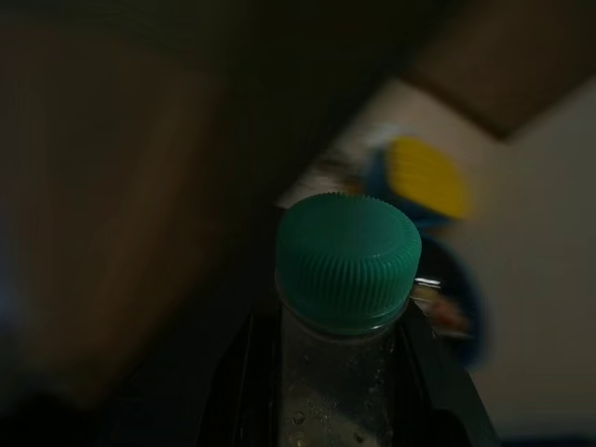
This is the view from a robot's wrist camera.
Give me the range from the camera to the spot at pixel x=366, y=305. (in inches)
~2.7 inches.
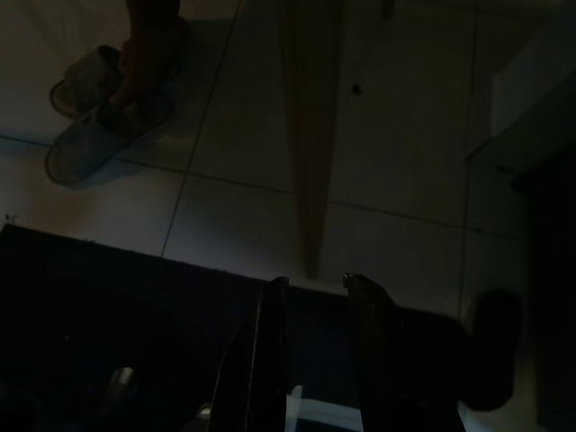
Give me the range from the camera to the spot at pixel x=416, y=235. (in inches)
~27.6 inches.
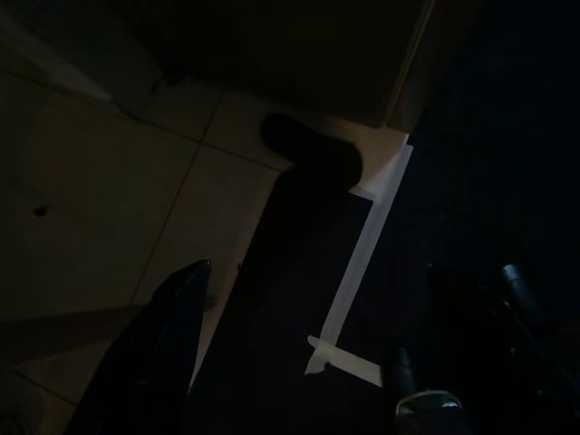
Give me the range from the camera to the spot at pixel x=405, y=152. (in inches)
~27.2 inches.
